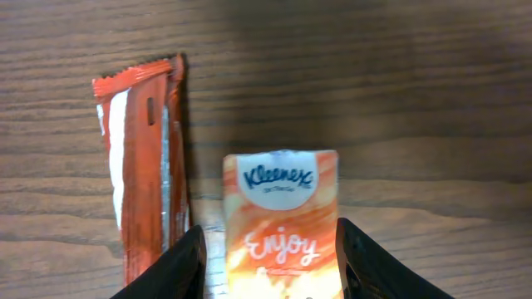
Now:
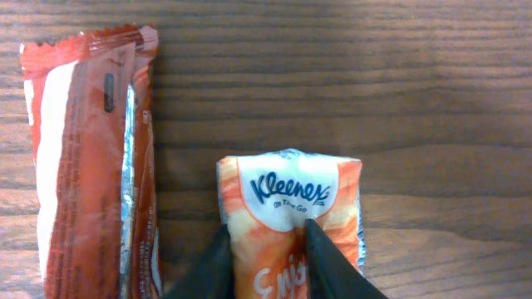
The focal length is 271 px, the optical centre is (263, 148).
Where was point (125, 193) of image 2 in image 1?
[164, 180]
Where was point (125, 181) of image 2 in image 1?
[164, 172]
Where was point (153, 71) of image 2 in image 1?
[180, 91]
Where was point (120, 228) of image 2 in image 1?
[162, 202]
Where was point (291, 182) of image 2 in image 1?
[276, 170]
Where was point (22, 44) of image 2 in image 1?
[93, 78]
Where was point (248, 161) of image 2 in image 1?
[244, 158]
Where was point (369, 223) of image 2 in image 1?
[351, 203]
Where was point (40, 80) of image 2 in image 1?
[107, 103]
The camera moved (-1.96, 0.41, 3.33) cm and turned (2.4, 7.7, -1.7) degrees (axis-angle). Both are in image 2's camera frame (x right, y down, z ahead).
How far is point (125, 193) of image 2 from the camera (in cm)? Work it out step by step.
In image 1: (164, 180)
Lens distortion: small
Without the rotation = (164, 180) rotated by (-2.4, -7.7, 1.7) degrees = (118, 190)
Shift in x = 118 - 125 = -7 px, too small to triangulate
Depth by eye ≈ 8.1 cm
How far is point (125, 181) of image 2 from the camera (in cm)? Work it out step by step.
In image 1: (164, 172)
Lens distortion: small
Without the rotation = (164, 172) rotated by (-2.4, -7.7, 1.7) degrees = (119, 182)
Shift in x = 119 - 125 = -6 px, too small to triangulate
Depth by eye ≈ 8.2 cm
